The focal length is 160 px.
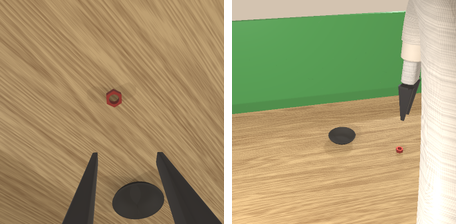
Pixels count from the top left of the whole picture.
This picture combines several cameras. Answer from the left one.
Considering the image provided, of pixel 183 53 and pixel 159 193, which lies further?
pixel 159 193

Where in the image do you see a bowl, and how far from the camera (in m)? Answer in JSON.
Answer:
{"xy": [138, 200], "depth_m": 0.290}

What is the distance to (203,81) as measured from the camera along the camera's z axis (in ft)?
0.692

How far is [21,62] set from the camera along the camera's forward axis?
0.634 feet

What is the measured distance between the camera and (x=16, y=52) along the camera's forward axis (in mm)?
188

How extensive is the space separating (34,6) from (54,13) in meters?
0.021

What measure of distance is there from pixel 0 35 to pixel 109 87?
136mm

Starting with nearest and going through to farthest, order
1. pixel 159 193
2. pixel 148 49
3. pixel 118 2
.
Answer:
pixel 118 2
pixel 148 49
pixel 159 193

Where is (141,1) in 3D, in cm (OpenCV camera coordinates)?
(3.1, -11.8, 17.3)

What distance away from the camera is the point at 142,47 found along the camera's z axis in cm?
19.1

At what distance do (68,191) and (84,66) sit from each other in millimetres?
213

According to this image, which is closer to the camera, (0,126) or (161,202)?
(0,126)

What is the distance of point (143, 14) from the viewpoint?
178 millimetres

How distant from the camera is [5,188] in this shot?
272 mm

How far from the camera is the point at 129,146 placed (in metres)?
0.248

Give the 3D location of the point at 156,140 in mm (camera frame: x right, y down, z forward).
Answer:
(67, 44, 245)

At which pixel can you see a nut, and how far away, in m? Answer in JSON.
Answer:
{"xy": [115, 102], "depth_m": 0.212}

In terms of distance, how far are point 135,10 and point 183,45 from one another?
0.229 feet

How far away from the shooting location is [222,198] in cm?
30.2
